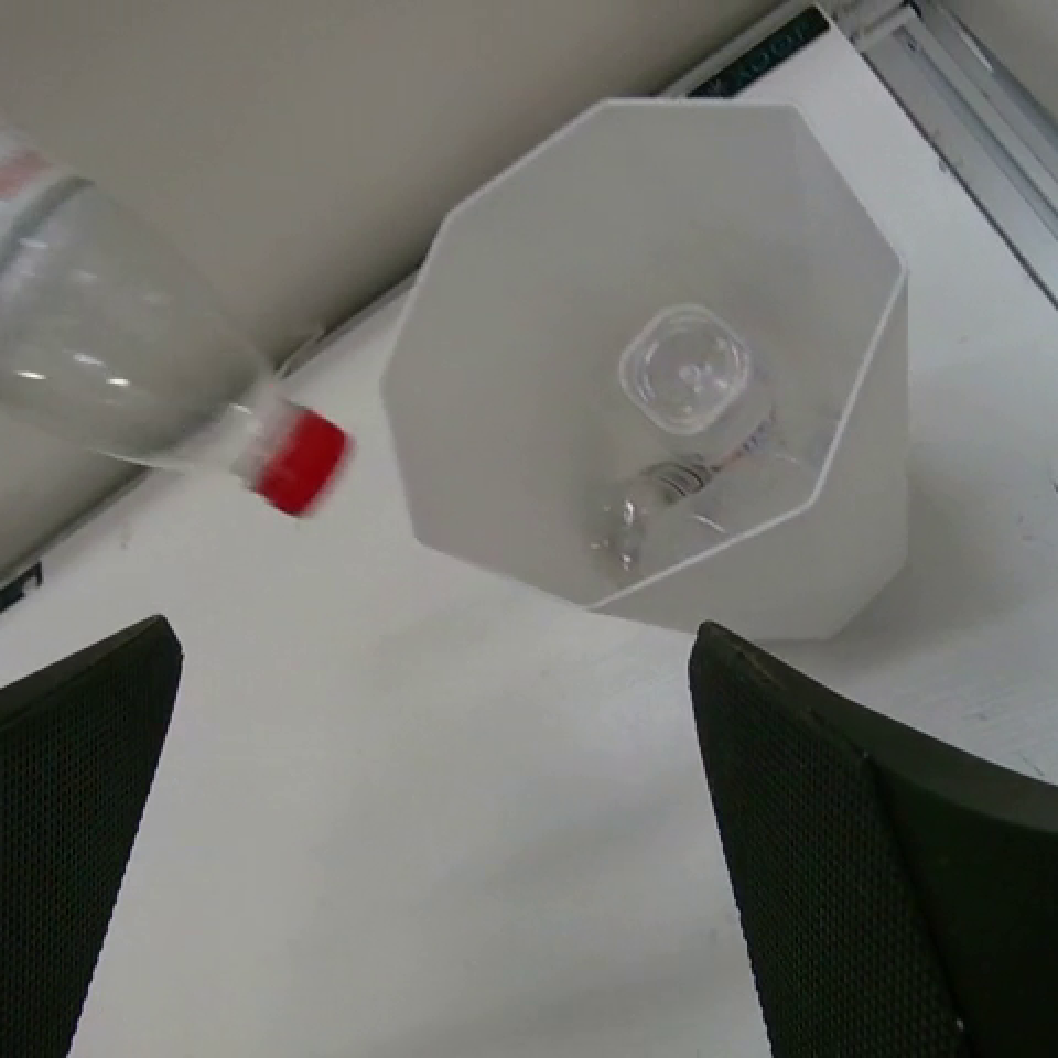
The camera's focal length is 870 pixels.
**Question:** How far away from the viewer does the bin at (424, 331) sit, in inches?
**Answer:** About 16.2 inches from the camera.

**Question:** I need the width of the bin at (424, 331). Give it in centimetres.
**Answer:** Roughly 21.9 centimetres.

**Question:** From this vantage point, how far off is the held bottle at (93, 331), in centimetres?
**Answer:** 22.1 centimetres, roughly.

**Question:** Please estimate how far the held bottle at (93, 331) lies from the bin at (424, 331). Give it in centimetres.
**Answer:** Close to 21.0 centimetres.

